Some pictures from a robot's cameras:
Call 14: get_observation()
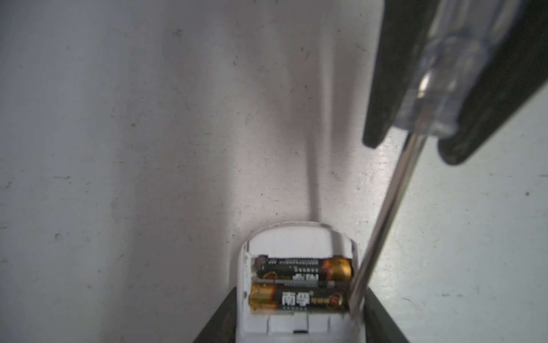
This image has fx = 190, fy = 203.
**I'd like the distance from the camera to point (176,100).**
~10.7 centimetres

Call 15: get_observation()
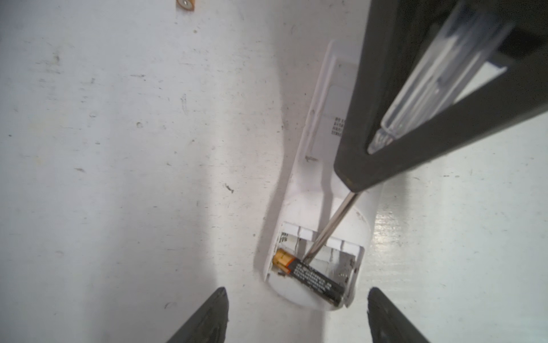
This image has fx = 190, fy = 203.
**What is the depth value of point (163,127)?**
~12.3 centimetres

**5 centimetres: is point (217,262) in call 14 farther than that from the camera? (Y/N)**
Y

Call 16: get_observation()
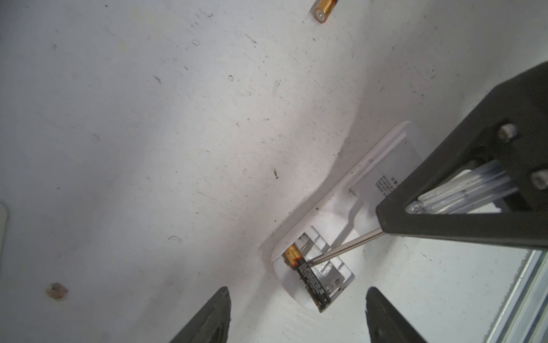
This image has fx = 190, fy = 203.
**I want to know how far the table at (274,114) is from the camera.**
~13.8 centimetres

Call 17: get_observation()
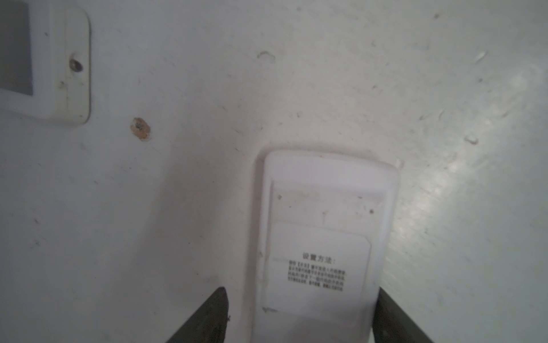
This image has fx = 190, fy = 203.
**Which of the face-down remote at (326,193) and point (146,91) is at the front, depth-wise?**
the face-down remote at (326,193)

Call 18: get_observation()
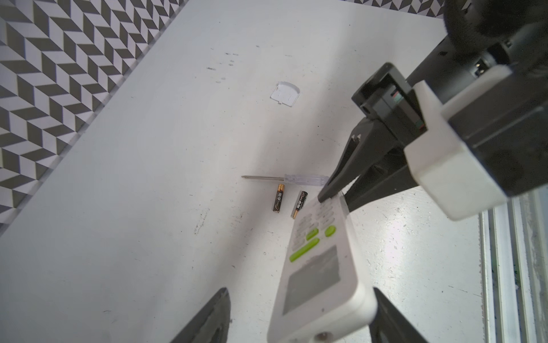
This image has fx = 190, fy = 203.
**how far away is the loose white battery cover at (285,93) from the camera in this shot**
~38.6 centimetres

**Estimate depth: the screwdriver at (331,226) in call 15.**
~10.1 centimetres

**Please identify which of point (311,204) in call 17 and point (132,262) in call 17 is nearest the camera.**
point (311,204) in call 17

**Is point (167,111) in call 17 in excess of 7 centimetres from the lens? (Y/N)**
Y

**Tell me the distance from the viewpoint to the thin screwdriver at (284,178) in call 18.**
~31.4 centimetres

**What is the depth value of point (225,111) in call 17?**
~9.2 centimetres

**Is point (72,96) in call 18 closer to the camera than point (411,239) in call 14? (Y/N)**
N

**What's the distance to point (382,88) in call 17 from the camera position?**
~7.9 centimetres

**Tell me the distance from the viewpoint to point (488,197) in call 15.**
~12.5 centimetres

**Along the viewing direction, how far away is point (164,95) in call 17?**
~9.6 centimetres

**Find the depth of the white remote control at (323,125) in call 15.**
~11.5 centimetres

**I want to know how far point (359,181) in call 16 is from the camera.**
~14.2 centimetres

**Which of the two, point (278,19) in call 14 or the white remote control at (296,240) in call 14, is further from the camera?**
point (278,19) in call 14

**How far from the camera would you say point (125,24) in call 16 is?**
~12.2 centimetres

